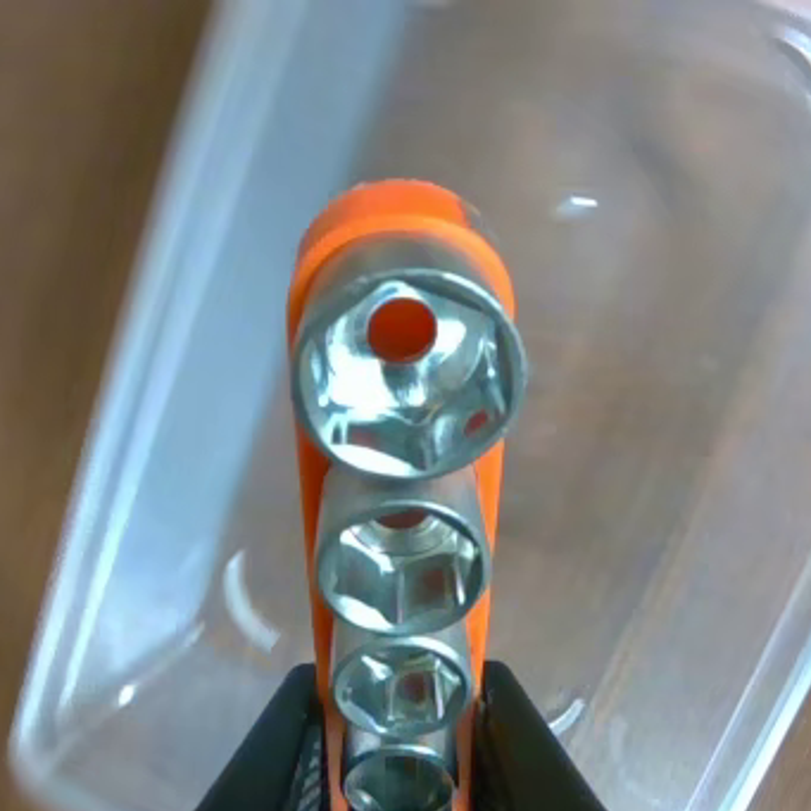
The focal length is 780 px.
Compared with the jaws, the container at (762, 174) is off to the right.
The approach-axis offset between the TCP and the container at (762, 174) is 200 millimetres.
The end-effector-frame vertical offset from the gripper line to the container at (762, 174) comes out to 36 millimetres up.
